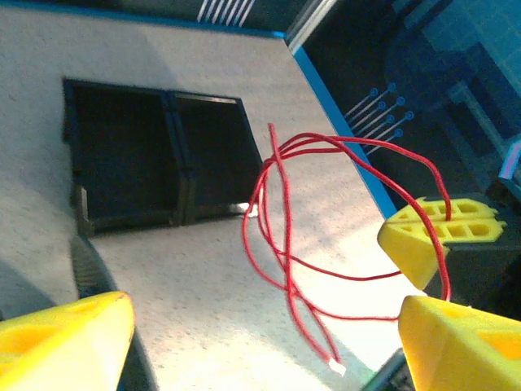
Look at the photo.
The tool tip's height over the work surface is 32 cm.
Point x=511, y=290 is 32 cm above the work surface.
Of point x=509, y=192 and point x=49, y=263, point x=509, y=192 is higher.
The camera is 41 cm above the work surface.
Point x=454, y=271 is 31 cm above the work surface.
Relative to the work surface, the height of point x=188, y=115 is 4 cm.
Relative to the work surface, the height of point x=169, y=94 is 8 cm.
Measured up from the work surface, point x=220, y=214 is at 3 cm.
